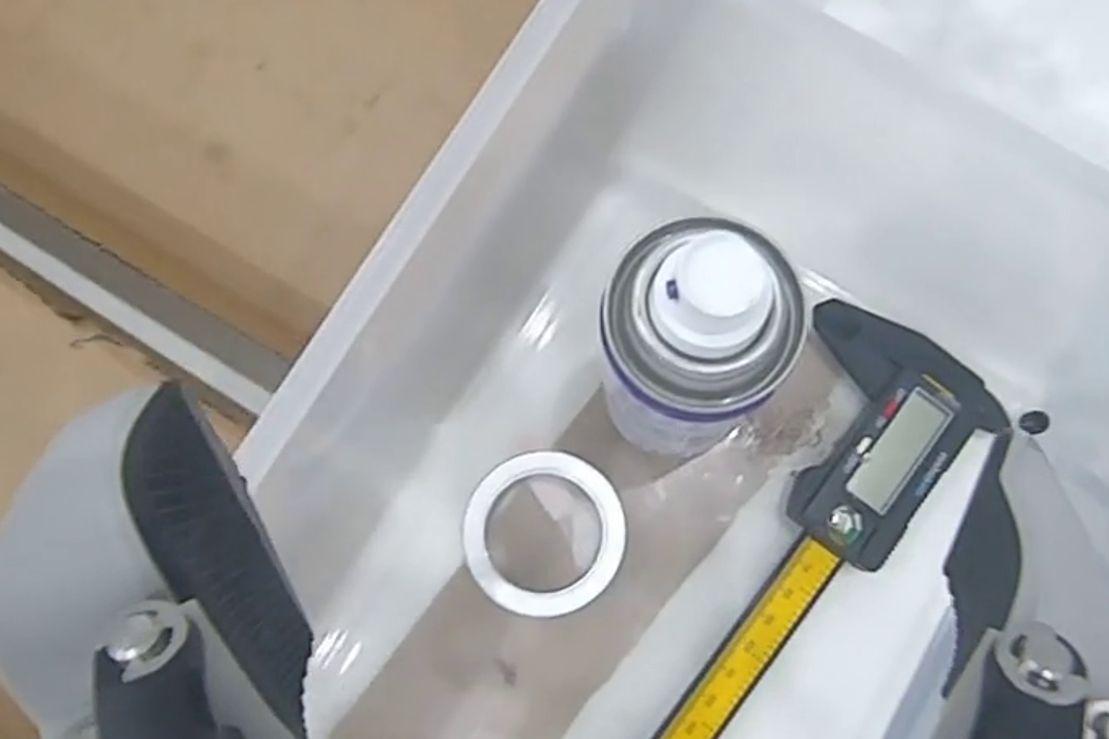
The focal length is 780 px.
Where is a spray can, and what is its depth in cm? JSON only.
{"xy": [703, 314], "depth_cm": 14.3}
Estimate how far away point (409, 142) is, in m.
0.272
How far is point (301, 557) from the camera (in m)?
0.210
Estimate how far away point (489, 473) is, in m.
0.239
